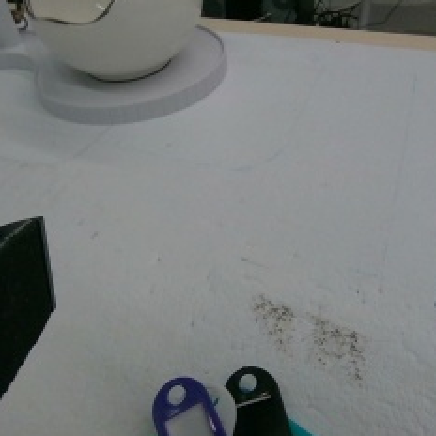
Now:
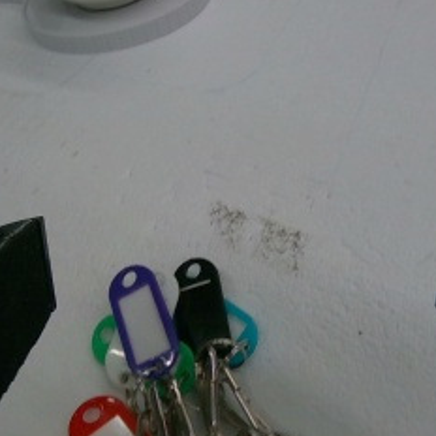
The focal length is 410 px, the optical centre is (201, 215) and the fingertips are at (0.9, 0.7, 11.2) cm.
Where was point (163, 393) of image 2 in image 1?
out of view
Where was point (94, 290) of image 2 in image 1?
[129, 402]
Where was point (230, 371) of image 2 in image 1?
out of view
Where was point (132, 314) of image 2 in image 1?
out of view
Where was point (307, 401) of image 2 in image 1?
out of view
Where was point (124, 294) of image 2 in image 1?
[172, 414]
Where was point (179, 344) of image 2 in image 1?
out of view
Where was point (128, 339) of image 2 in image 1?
out of view
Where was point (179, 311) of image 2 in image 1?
[236, 433]
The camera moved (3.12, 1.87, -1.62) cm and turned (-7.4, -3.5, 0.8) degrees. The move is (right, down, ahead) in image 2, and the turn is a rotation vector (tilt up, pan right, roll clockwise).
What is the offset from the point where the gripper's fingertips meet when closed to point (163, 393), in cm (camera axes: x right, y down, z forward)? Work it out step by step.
In image 1: out of view, so can't triangulate
Estimated depth: about 14.5 cm
Right of the camera = (x - centre x) * depth / focal length = (163 - 201) * 14.5 / 410 = -1.3 cm
Down from the camera = (y - centre y) * depth / focal length = (393 - 215) * 14.5 / 410 = 6.3 cm
From the fingertips = (right, down, depth) - fingertips = (-1.3, 6.3, 14.5) - (0.9, 0.7, 11.2) = (-2.2, 5.6, 3.3) cm
Between the fingers? no
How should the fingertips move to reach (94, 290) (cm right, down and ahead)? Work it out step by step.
In image 1: (129, 402)
Lens distortion: small
Corrected for the turn = (129, 402) rotated by (7.4, 3.5, -0.8) degrees = (160, 341)
Disparity in x = 160 - 94 = 66 px
Pixels from centre = 160 - 201 = -41 px
Depth = (focal length * move right - pixels from centre * move ahead) / disparity = (410 * 3.12 - (-41) * (-1.62)) / 66 = (1279.2 - 66.42) / 66 = 1212.78 / 66 = 18.4 cm
Right of the camera = (x - centre x) * depth / focal length = (94 - 201) * 18.4 / 410 = -4.8 cm
Down from the camera = (y - centre y) * depth / focal length = (290 - 215) * 18.4 / 410 = 3.4 cm
From the fingertips = (right, down, depth) - fingertips = (-4.8, 3.4, 18.4) - (0.9, 0.7, 11.2) = (-5.7, 2.7, 7.2) cm
Between the fingers? no
